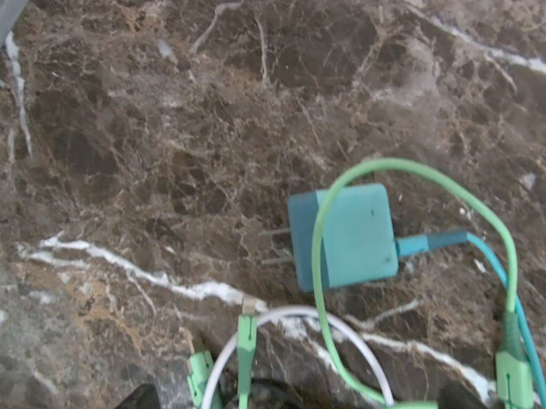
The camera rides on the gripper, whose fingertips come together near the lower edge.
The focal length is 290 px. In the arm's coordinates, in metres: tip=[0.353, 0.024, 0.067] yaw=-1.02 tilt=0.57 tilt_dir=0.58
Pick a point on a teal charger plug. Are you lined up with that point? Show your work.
Teal charger plug: pixel (344, 237)
Spot straight below the gripper: (297, 353)
Offset right in the image ≈ 0.021 m
Offset up in the image ≈ 0.054 m
Image right, in the arm's axes = (cos(yaw), sin(yaw)) = (cos(-1.02), sin(-1.02)) = (0.523, -0.852)
Image up, in the arm's axes = (-sin(yaw), cos(yaw)) = (0.852, 0.523)
Move = offset right · image right + offset up · image up = 0.021 · (0.523, -0.852) + 0.054 · (0.852, 0.523) = (0.057, 0.010) m
New position = tip + move = (0.353, 0.024) + (0.057, 0.010) = (0.410, 0.034) m
Length of the move = √(0.057² + 0.010²) = 0.058 m
Lined up (within 0.02 m)? 0.058 ≥ 0.02, so no
